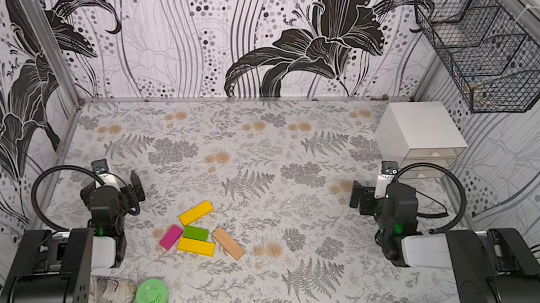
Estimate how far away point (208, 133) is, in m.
1.15
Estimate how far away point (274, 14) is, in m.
1.04
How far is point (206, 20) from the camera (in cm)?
105.1
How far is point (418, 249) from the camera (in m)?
0.65
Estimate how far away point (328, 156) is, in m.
1.09
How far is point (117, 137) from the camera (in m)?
1.14
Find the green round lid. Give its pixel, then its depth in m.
(151, 295), 0.791 m
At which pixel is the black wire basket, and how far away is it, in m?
(493, 47), 0.908 m
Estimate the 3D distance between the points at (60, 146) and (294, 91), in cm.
80.8
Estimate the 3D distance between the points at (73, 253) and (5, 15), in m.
0.70
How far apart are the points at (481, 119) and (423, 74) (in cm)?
27.2
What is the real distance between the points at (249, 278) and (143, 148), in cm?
49.9
